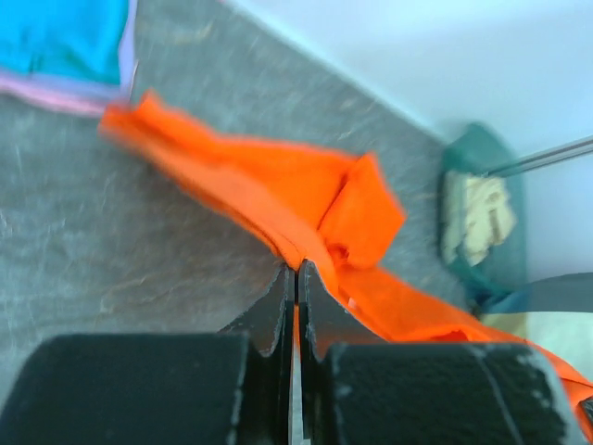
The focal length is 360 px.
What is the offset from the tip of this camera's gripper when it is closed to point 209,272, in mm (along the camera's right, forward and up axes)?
(-110, 291, -40)

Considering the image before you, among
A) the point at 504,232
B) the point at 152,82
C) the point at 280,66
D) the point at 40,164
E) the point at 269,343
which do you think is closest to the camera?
the point at 269,343

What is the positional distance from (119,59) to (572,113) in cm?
81.6

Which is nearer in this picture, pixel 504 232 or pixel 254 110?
pixel 254 110

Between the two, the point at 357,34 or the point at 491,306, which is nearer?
the point at 357,34

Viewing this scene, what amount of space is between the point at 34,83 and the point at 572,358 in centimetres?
82.4

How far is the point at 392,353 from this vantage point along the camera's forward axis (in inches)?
1.28

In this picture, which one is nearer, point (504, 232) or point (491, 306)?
point (491, 306)

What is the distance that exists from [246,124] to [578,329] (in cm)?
63.4

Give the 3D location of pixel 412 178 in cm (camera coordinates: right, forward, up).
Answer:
(22.4, 73.2, 9.2)

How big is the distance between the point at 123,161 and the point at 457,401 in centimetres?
44.1

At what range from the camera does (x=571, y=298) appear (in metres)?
0.635

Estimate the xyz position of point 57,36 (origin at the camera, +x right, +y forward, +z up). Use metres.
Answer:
(-0.228, 0.336, 0.176)

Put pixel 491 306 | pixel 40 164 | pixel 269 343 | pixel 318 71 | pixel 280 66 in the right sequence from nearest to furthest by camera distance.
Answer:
pixel 269 343 < pixel 40 164 < pixel 280 66 < pixel 318 71 < pixel 491 306

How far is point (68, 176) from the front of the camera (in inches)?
14.59

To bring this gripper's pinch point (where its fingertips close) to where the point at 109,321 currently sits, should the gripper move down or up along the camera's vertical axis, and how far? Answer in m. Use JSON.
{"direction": "down", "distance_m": 0.081}

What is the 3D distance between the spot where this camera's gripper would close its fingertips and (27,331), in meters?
0.315

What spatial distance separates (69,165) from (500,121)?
2.602ft

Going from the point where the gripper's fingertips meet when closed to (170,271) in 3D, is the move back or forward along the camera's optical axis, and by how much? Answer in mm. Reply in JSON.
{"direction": "forward", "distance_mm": 264}

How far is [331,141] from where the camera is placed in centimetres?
61.2

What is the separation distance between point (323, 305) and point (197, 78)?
466 millimetres

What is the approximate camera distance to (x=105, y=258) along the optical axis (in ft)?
1.233

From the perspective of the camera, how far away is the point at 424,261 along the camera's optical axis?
70.2cm

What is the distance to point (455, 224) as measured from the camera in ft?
2.348

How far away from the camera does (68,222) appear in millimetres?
363

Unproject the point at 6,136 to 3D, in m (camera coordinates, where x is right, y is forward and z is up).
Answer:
(-0.284, 0.346, 0.084)

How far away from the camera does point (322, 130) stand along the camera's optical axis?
604 millimetres
